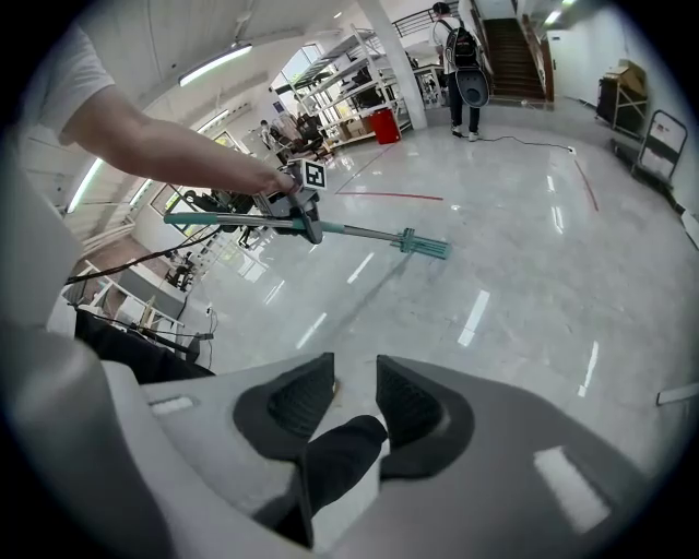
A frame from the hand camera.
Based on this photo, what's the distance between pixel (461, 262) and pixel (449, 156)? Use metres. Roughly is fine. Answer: about 1.27 metres
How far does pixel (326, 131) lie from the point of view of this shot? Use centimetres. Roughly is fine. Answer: about 276 centimetres
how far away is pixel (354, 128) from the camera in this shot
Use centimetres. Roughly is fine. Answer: about 219 centimetres
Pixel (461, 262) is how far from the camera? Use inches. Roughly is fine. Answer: about 28 inches
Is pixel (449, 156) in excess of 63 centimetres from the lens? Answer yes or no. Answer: yes
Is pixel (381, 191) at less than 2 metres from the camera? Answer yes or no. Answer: yes
